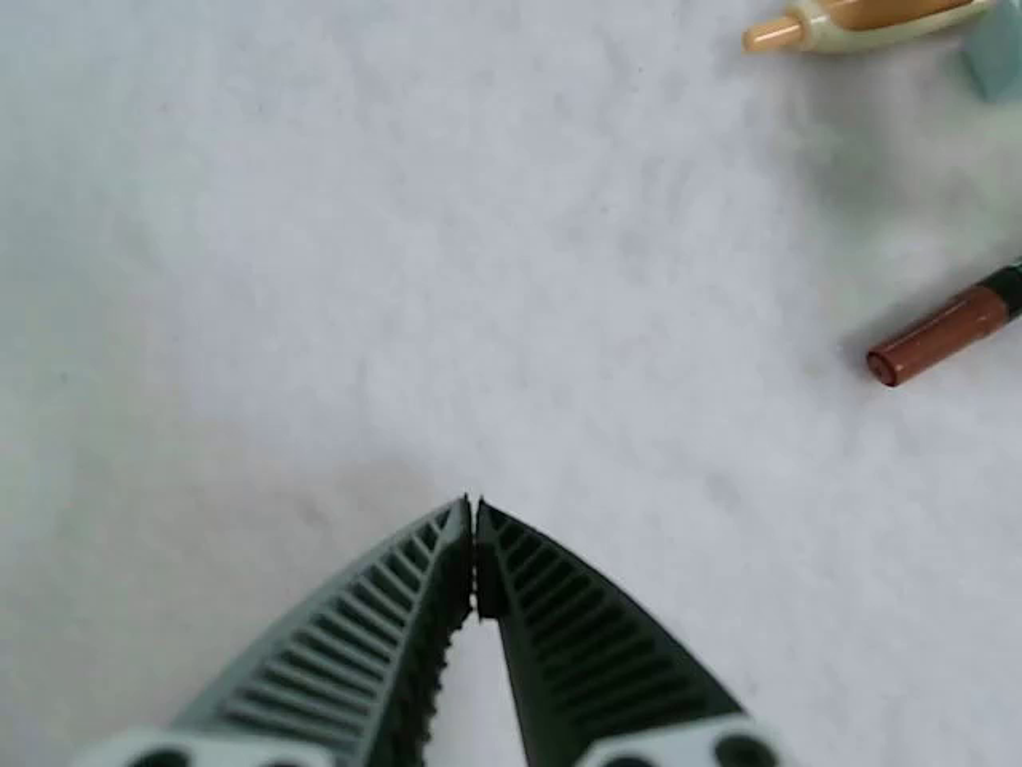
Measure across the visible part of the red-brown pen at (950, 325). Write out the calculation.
True span: about 1.2 cm
Opposite edges: (941, 308), (963, 347)
Apparent span = sqrt((963 - 941)^2 + (347 - 308)^2) = 45 px
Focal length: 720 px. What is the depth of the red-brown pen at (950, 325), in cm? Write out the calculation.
Distance from the camera = focal length * true span / apparent span = 720 * 1.2 / 45 = 19.2 cm
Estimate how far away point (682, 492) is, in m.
0.202
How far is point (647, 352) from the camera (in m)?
0.206
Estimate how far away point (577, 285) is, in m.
0.208
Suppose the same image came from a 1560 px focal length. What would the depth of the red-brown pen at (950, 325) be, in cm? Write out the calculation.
Distance from the camera = focal length * true span / apparent span = 1560 * 1.2 / 45 = 41.6 cm
